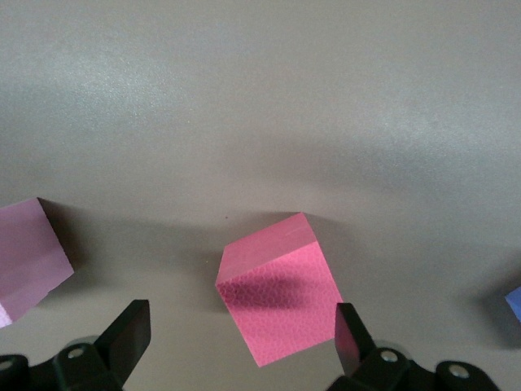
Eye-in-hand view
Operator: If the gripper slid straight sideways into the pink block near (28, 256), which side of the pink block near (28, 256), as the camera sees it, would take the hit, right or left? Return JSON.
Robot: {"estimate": "right"}
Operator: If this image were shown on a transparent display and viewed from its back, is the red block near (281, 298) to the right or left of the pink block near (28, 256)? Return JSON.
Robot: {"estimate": "left"}
